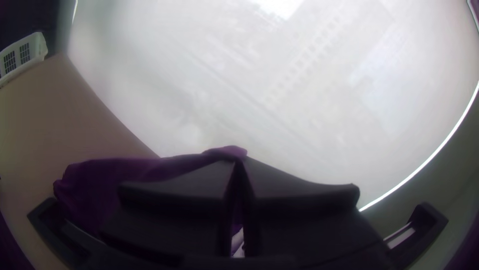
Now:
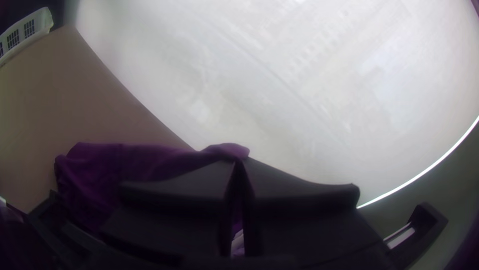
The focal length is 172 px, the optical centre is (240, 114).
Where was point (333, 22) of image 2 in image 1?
[318, 36]
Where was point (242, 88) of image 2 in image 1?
[234, 106]
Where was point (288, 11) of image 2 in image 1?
[273, 29]
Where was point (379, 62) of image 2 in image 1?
[367, 71]
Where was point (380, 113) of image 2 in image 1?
[372, 121]
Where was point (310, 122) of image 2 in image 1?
[302, 135]
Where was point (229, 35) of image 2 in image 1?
[218, 56]
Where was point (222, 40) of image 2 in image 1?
[212, 61]
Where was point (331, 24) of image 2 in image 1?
[316, 38]
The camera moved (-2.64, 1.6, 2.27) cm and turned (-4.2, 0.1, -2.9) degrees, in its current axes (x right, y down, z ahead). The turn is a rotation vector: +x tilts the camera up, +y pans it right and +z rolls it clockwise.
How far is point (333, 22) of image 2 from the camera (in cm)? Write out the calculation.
Match in image 1: (318, 36)
Lens distortion: too large to triangulate
Depth ~ 38.2 cm
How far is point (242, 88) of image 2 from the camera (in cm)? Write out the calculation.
Match in image 1: (234, 106)
Lens distortion: small
Corrected for the turn = (234, 106) rotated by (4.2, -0.1, 2.9) degrees = (234, 93)
Parallax in x = 234 - 242 = -8 px, too small to triangulate
Depth ~ 57.1 cm
